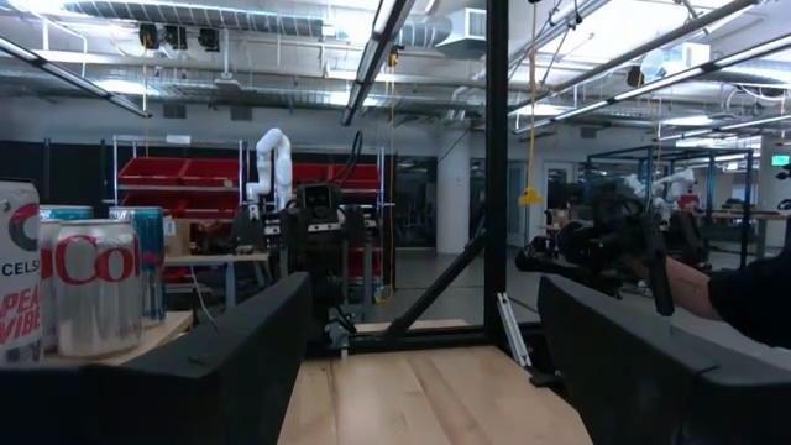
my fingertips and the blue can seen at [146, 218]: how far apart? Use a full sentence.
The gap between the jaw tips and the blue can seen at [146, 218] is about 43.8 cm.

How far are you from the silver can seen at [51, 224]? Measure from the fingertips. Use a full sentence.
The distance separating the silver can seen at [51, 224] from the fingertips is 39.9 cm.

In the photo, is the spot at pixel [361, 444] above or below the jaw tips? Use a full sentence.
The spot at pixel [361, 444] appears below the jaw tips in the photo.

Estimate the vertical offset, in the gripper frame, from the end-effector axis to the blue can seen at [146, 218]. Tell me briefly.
Shift 8.6 cm down.

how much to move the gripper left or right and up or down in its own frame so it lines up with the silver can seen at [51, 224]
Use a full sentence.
The gripper should go 31.8 cm to the left and 6.2 cm down.

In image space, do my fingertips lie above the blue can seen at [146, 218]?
No.

